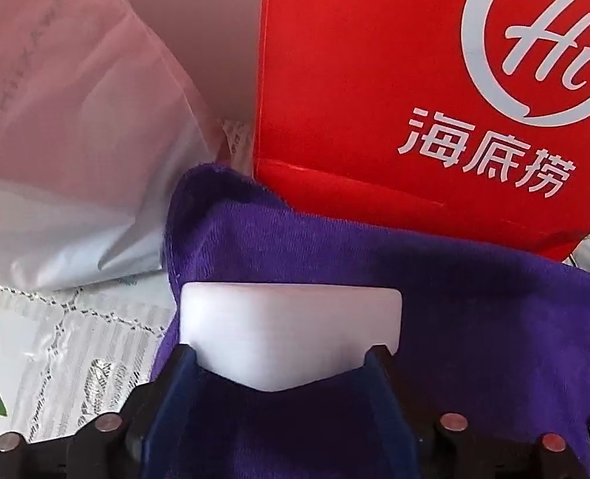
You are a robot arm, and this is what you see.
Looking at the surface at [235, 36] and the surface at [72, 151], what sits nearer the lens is the surface at [72, 151].
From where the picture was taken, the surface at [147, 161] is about fifteen centimetres away.
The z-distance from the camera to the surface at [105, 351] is sixteen centimetres.
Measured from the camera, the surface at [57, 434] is thirteen centimetres away.
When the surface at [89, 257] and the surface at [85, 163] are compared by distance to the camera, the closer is the surface at [85, 163].
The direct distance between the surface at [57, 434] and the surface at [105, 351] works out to five centimetres.
